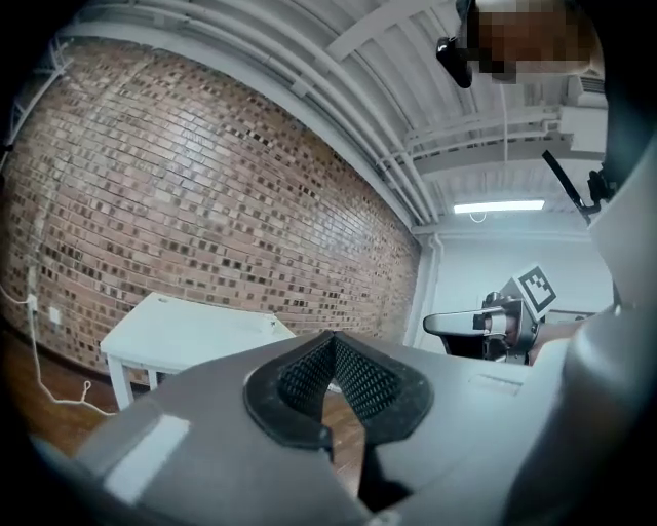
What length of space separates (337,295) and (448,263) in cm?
255.8

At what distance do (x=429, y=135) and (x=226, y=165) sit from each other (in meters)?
1.818

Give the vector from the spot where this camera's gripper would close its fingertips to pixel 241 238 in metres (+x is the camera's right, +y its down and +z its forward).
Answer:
(-0.575, -0.192, 0.807)

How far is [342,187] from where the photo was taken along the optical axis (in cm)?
148.3

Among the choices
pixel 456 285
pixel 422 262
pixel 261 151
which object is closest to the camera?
pixel 261 151

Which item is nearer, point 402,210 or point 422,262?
point 402,210

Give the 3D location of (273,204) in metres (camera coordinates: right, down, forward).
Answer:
(-0.403, -0.398, 1.042)

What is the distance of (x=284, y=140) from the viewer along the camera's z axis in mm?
1034

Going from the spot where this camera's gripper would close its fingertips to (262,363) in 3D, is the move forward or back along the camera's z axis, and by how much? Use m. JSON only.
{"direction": "back", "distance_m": 0.043}

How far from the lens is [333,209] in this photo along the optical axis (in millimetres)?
1418

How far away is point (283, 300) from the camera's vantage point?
1.143 metres

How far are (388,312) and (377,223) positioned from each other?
1.414 meters

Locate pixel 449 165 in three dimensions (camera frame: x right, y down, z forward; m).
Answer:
(1.442, -1.143, 1.427)

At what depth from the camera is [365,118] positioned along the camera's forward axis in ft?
3.968

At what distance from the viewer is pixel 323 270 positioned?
1386mm

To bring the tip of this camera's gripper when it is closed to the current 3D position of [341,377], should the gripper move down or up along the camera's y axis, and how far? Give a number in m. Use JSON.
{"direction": "down", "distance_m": 0.027}

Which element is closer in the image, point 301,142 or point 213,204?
point 213,204

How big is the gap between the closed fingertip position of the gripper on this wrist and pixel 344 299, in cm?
153.4

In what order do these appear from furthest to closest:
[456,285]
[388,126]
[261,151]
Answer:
[456,285] → [388,126] → [261,151]

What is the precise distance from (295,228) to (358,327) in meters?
1.391

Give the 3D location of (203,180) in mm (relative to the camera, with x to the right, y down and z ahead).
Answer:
(-758, -482, 719)

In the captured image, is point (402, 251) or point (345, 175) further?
point (402, 251)

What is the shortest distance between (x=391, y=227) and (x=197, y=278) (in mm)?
2324

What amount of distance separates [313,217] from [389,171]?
55.02 inches

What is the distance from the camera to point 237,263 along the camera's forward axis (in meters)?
0.910

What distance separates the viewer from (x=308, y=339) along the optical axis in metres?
0.096

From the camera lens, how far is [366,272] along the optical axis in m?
1.834
